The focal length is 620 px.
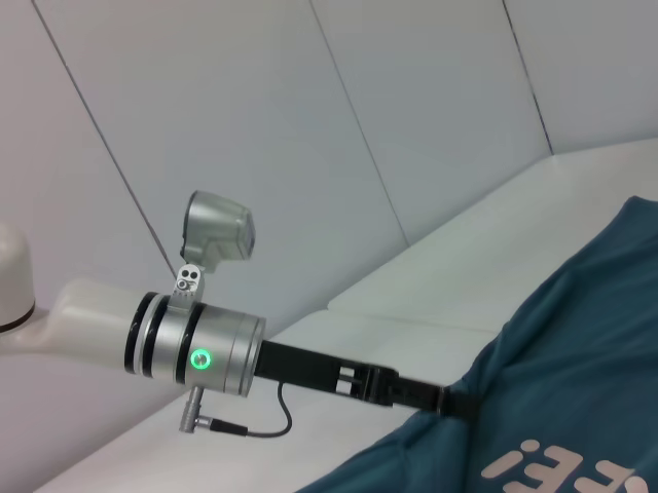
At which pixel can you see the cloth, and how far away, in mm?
(576, 359), 543 mm

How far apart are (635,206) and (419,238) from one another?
395 mm

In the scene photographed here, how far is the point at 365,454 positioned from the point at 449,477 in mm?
90

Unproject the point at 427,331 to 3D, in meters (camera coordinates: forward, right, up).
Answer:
(0.736, 0.109, -0.097)

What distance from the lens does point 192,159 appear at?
0.90 meters

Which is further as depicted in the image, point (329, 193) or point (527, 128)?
point (527, 128)

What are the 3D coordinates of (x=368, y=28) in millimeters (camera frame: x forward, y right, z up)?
(1030, 55, 364)

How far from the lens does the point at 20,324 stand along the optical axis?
0.44 metres

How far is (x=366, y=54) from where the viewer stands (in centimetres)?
103.0

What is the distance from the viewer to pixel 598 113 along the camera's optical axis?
111.3 centimetres

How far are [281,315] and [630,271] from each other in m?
0.51

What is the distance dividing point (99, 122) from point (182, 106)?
0.379 ft

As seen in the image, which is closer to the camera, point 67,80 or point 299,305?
point 67,80

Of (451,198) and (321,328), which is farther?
(451,198)

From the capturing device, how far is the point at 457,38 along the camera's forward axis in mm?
1118

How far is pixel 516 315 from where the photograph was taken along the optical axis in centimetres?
65.7

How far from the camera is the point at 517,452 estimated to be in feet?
1.51

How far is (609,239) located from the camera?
0.74 m
